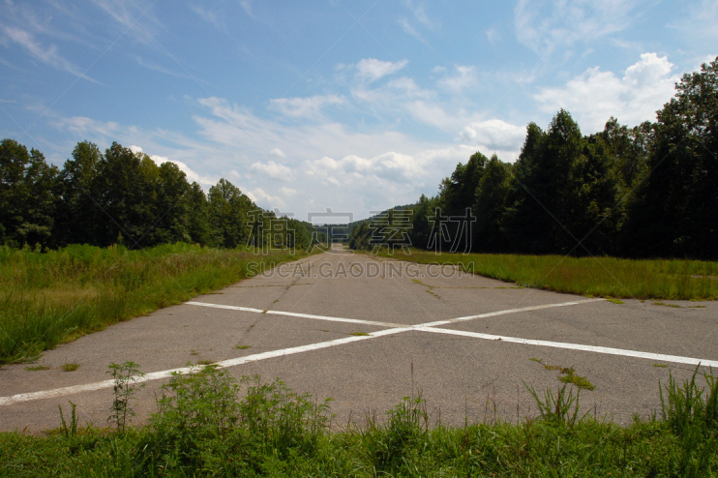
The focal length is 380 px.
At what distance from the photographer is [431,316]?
8161 mm

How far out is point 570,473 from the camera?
90.6 inches

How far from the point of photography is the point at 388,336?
6.48m

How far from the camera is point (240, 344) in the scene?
5.85 m

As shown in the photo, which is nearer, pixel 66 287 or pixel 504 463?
pixel 504 463

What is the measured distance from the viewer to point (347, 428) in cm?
294

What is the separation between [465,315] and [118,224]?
188 feet

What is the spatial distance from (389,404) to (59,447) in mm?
2561

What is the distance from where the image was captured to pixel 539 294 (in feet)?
38.3

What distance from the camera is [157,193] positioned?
5954 centimetres

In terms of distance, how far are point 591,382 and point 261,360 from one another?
13.0ft

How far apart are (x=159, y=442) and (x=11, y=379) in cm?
322

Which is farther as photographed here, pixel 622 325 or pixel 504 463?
pixel 622 325

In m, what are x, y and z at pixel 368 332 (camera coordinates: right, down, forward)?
(0.16, 1.67, 6.75)

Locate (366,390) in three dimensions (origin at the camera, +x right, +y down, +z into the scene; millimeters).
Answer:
(77, 1599, 3994)

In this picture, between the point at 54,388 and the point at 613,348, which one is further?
the point at 613,348

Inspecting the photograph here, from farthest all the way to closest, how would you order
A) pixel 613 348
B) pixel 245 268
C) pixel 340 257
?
pixel 340 257 → pixel 245 268 → pixel 613 348

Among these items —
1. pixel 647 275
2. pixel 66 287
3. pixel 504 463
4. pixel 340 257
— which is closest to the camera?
pixel 504 463

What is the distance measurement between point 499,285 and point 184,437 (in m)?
13.2

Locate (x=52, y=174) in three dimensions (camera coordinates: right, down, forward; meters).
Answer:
(-42.34, -8.84, 53.10)

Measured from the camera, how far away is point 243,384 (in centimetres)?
410

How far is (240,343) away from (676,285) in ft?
40.2

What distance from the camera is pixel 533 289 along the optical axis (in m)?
13.0
